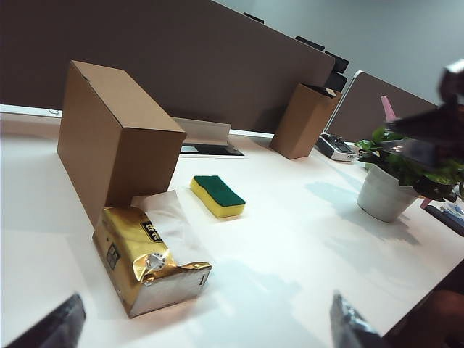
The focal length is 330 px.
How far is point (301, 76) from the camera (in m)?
1.129
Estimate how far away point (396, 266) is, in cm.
75.0
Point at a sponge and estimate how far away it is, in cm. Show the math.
Location: (222, 202)
Edges: (195, 176), (236, 215)
Size in pixels = √((236 - 195)² + (215 - 176)²) = 57 px
True size ≈ 11.7 cm
Depth = focal length · true size / size in pixels = 330 · 11.7 / 57 = 67.7 cm
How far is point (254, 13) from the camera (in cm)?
520.2
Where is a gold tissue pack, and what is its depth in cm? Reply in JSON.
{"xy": [148, 280], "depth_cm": 36.5}
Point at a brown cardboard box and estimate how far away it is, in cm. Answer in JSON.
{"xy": [119, 143], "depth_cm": 40.3}
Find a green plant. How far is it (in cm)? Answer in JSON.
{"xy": [436, 184], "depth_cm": 82.0}
